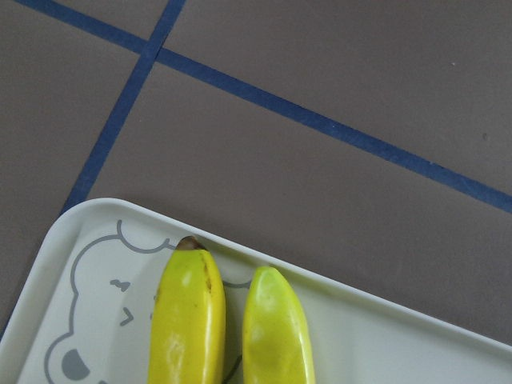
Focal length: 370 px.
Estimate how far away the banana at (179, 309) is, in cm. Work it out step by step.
Actual span ~ 3.4 cm
Opposite edges: (154, 308), (225, 313)
Span in pixels = sqrt((225 - 154)**2 + (313 - 308)**2) = 71 px
Distance = focal length * actual span / span in pixels = 370 * 3.4 / 71 = 17.7 cm
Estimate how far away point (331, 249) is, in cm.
21.3
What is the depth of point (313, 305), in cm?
20.8
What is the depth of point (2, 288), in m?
0.208
